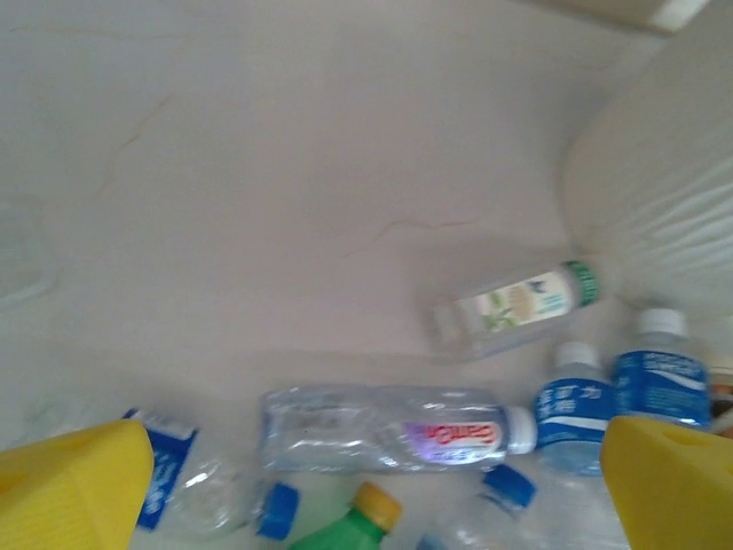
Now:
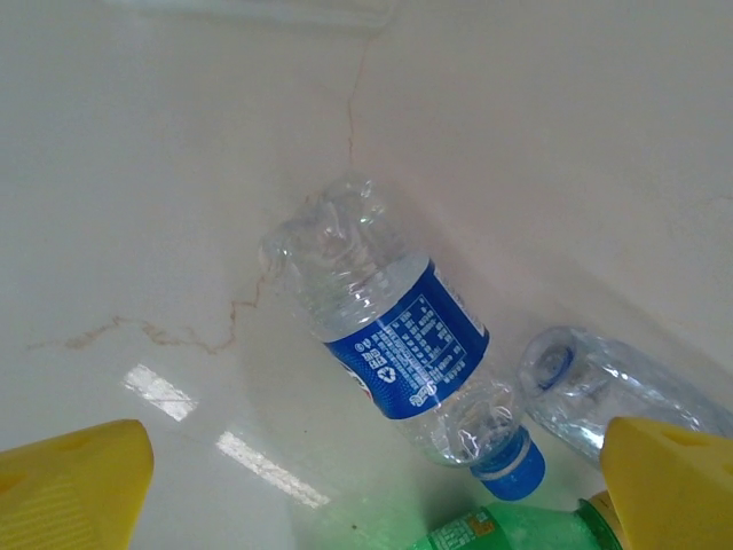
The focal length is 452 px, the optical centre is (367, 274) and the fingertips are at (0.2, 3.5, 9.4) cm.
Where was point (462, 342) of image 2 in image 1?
[166, 451]
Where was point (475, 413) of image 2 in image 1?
[198, 492]
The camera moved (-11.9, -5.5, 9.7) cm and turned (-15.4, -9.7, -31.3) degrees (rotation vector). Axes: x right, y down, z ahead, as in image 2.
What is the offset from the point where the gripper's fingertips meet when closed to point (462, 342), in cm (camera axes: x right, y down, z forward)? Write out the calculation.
In image 1: (166, 451)
Lens distortion: small
With the camera's turn undone = (166, 451) rotated by (15.4, 9.7, 31.3) degrees = (229, 224)
Parallax in x = 229 − 462 = -233 px
Pixels from centre = 229 − 367 = -138 px
Depth = (focal length × move right − pixels from centre × move ahead) / parallax = (452 × (-11.9) − (-138) × 9.7) / (-233) = (-5378.8 − (-1338.6)) / (-233) = -4040.2 / (-233) = 17.3 cm
Right of the camera = (x − centre x) × depth / focal length = (462 − 367) × 17.3 / 452 = 3.6 cm
Down from the camera = (y − centre y) × depth / focal length = (342 − 274) × 17.3 / 452 = 2.6 cm
Offset = (right, down, depth) − fingertips = (3.6, 2.6, 17.3) − (0.2, 3.5, 9.4) = (3.4, -0.9, 7.9) cm
If I closed now, would that point be between the fingertips? no
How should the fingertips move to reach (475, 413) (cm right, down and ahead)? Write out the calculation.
In image 1: (198, 492)
Lens distortion: small
With the camera's turn undone = (198, 492) rotated by (15.4, 9.7, 31.3) degrees = (238, 270)
Parallax in x = 238 − 475 = -237 px
Pixels from centre = 238 − 367 = -129 px
Depth = (focal length × move right − pixels from centre × move ahead) / parallax = (452 × (-11.9) − (-129) × 9.7) / (-237) = (-5378.8 − (-1251.3)) / (-237) = -4127.5 / (-237) = 17.4 cm
Right of the camera = (x − centre x) × depth / focal length = (475 − 367) × 17.4 / 452 = 4.2 cm
Down from the camera = (y − centre y) × depth / focal length = (413 − 274) × 17.4 / 452 = 5.4 cm
Offset = (right, down, depth) − fingertips = (4.2, 5.4, 17.4) − (0.2, 3.5, 9.4) = (4.0, 1.9, 8.0) cm
If I closed now, would that point be between the fingertips? no
